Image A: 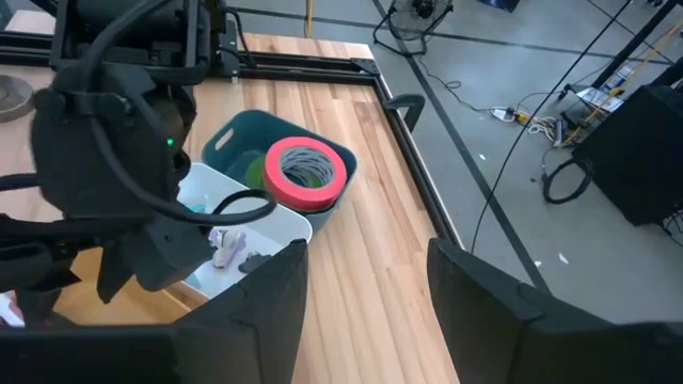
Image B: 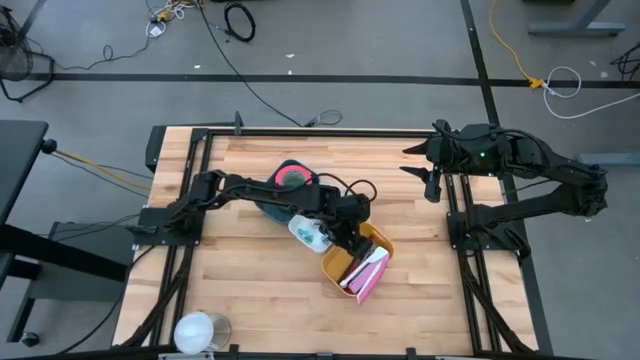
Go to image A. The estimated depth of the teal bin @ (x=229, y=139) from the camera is 21 inches.
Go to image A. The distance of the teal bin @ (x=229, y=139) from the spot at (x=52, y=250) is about 13 inches.
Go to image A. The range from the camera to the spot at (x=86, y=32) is 8 inches.
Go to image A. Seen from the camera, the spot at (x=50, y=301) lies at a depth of 10 inches.
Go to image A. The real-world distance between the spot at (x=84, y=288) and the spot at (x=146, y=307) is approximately 3 inches.
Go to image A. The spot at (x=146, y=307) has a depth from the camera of 16 inches.
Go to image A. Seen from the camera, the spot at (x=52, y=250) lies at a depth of 9 inches.
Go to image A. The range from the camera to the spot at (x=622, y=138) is 81 inches.
